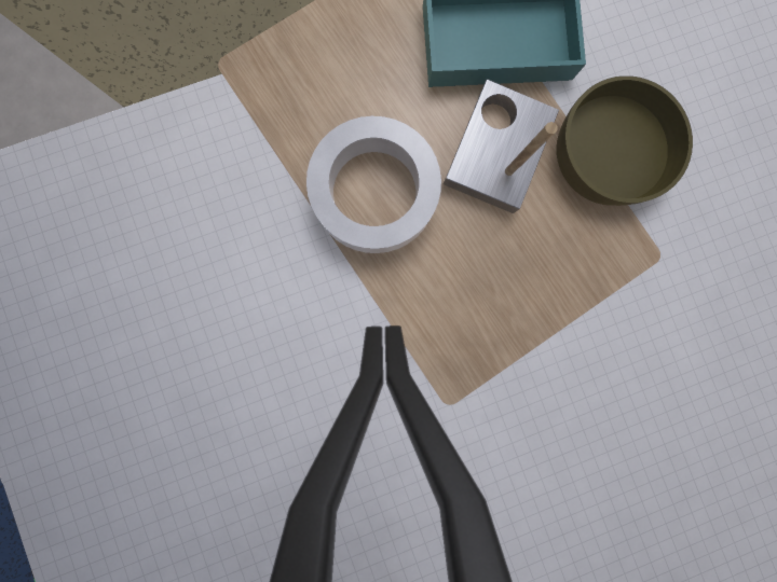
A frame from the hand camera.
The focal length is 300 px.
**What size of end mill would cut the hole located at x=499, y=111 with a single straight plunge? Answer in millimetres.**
32

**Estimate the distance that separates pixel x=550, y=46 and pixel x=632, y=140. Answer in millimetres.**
117

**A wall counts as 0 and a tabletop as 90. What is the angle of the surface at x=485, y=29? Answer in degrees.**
90

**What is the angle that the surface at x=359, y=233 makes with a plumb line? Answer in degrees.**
90

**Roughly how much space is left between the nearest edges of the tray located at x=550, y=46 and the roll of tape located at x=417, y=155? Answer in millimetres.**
56

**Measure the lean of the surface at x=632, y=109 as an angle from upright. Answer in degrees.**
90

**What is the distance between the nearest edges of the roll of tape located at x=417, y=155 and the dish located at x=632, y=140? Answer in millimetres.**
113

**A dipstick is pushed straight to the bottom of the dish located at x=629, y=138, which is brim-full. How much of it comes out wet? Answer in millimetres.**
16

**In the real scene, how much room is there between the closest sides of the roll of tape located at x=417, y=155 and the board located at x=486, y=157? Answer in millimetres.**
7

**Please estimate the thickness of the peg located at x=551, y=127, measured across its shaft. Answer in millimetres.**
8

